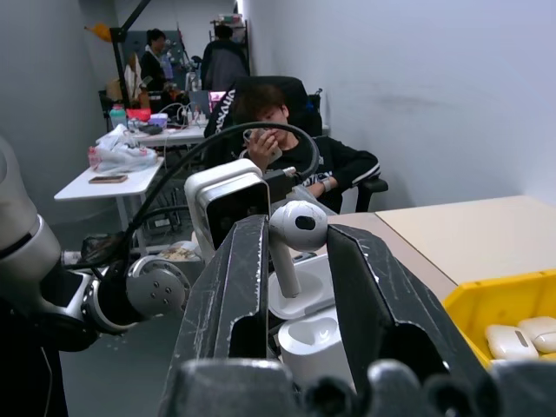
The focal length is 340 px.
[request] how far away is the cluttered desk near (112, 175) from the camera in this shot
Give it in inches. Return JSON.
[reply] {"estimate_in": 60.3}
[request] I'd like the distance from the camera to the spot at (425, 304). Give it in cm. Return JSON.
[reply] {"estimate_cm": 6.3}
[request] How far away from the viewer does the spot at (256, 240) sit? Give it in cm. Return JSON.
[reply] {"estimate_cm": 7.8}
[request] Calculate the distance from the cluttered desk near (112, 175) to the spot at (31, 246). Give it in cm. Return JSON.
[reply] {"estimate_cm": 136.3}
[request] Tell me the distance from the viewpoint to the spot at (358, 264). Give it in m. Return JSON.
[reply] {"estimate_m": 0.074}
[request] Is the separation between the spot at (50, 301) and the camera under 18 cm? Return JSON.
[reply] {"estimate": false}
